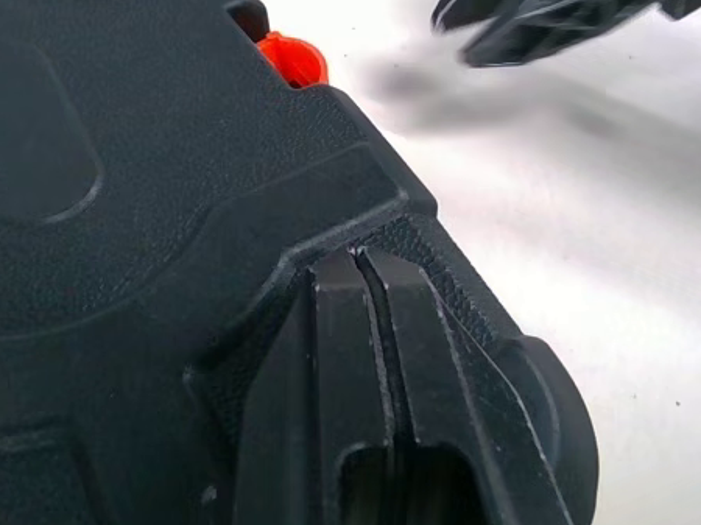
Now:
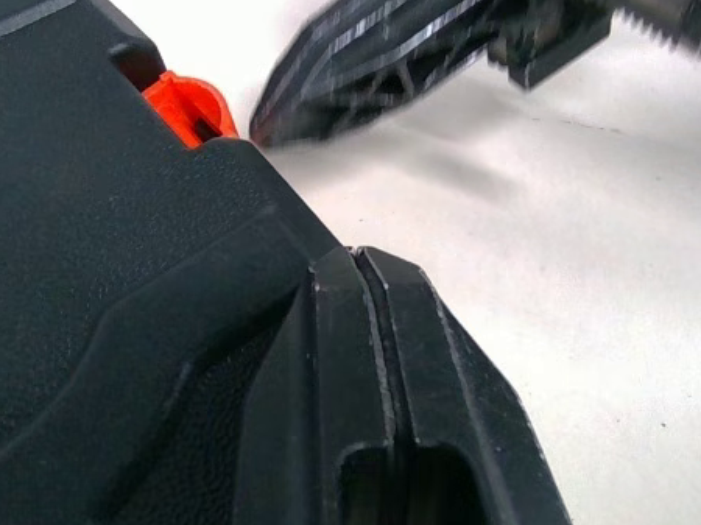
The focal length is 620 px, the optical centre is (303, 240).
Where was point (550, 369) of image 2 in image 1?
[578, 342]
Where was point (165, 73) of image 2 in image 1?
[271, 34]
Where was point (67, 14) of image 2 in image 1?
out of view
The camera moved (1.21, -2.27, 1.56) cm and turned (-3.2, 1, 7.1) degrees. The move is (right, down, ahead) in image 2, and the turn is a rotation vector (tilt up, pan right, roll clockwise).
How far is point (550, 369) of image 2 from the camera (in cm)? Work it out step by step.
In image 1: (578, 342)
Lens distortion: small
Without the rotation = (578, 342) rotated by (3.2, -1, -7.1) degrees = (572, 273)
Parallax in y = 273 - 369 = -96 px
Pixels from centre = 273 - 240 = 33 px
Depth = (focal length * move down - pixels from centre * move ahead) / parallax = (620 * (-2.27) - 33 * 1.56) / (-96) = (-1407.4 - 51.48) / (-96) = -1458.88 / (-96) = 15.2 cm
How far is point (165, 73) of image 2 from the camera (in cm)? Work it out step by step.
In image 1: (271, 34)
Lens distortion: small
Without the rotation = (271, 34) rotated by (3.2, -1, -7.1) degrees = (231, 1)
Parallax in y = 1 - 73 = -72 px
Pixels from centre = 1 - 240 = -239 px
Depth = (focal length * move down - pixels from centre * move ahead) / parallax = (620 * (-2.27) - (-239) * 1.56) / (-72) = (-1407.4 - (-372.84)) / (-72) = -1034.56 / (-72) = 14.4 cm
